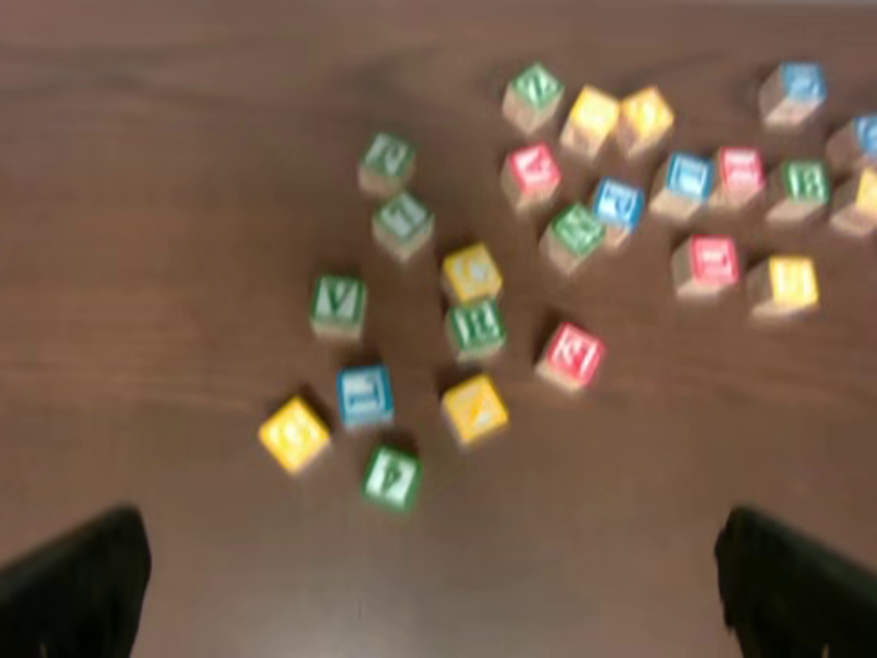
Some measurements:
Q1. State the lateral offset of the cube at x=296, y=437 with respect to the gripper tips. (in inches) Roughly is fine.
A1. Left 3 inches.

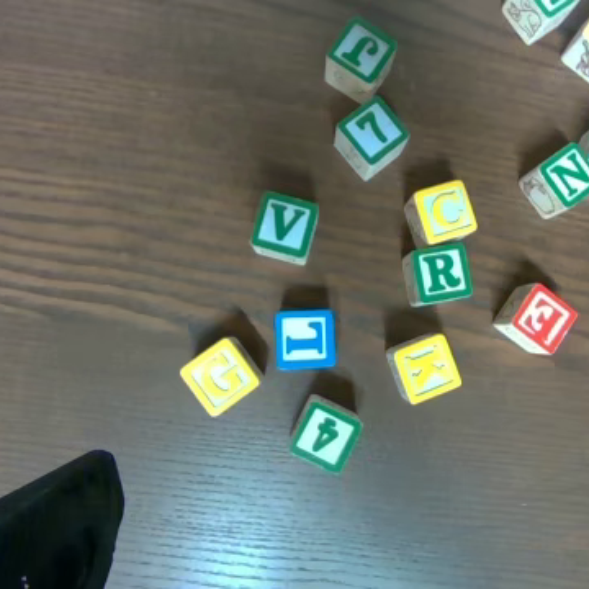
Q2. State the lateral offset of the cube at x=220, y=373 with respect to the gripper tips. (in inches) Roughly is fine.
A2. Left 3 inches.

